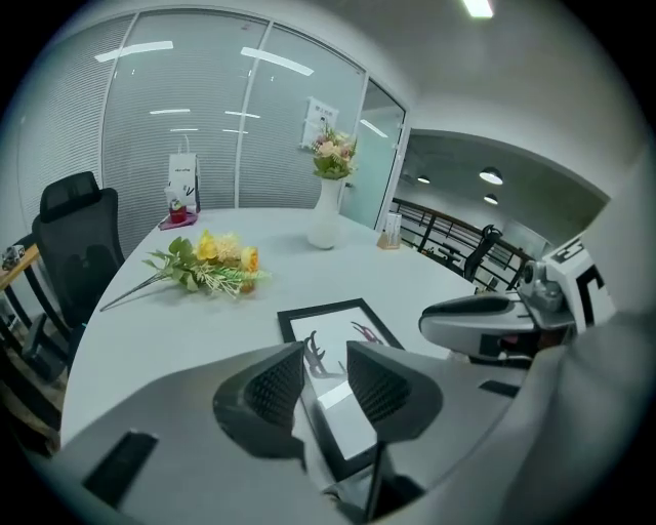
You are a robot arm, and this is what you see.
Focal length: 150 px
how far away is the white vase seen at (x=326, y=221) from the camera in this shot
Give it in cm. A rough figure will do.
44
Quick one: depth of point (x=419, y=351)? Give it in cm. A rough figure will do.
20
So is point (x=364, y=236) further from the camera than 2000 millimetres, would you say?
no
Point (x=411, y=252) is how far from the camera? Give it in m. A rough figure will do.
0.62
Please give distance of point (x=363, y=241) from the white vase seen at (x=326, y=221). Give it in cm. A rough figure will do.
24
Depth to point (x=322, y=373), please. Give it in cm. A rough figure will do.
15
